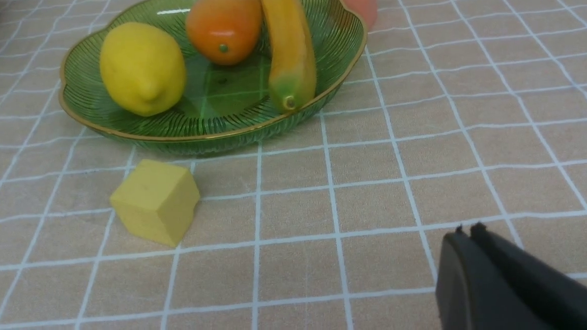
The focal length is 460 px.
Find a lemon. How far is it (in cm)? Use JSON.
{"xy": [143, 71], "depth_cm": 33.4}
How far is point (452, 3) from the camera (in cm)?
45.0
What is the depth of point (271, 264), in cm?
26.1
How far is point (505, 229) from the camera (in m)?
0.255
